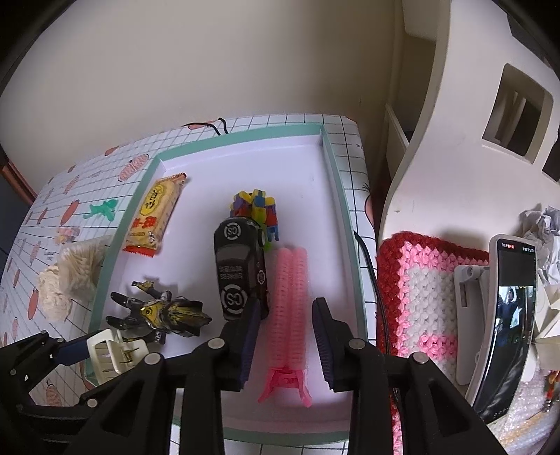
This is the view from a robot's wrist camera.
point (434, 333) distance from point (133, 125) (cm) ... 71
estimated depth of point (395, 206) (cm) ... 16
point (133, 125) vs point (431, 284) closest ... point (431, 284)
point (336, 163) range from camera (cm) ... 18
